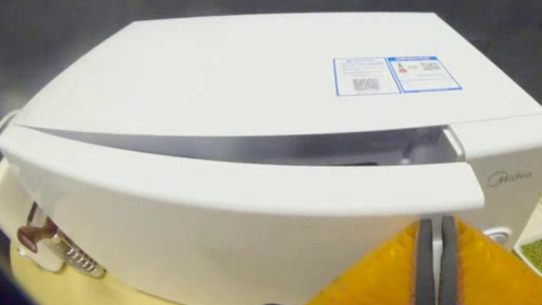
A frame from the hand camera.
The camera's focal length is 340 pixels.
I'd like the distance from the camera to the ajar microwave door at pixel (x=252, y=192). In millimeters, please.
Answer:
157 millimeters.
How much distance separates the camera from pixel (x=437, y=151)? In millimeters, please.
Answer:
190 millimeters.
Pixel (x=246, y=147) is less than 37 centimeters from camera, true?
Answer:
Yes.
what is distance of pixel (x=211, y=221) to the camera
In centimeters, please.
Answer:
16.6 centimeters.
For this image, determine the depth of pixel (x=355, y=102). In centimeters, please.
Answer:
20.9 centimeters.
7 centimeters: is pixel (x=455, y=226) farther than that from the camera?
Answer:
Yes.
